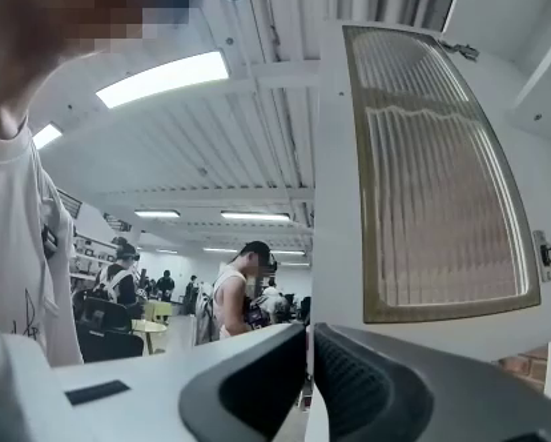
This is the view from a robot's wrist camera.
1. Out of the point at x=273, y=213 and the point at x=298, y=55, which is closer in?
the point at x=298, y=55
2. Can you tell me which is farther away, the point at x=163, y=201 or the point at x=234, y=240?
the point at x=234, y=240
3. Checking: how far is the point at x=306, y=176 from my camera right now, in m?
approximately 2.79 m
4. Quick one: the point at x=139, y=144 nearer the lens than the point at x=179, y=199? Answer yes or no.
yes
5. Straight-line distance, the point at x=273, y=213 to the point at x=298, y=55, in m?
approximately 2.34 m
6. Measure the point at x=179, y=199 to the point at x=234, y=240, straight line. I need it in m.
approximately 1.38 m
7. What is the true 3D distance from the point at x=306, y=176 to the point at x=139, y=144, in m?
approximately 2.39 m
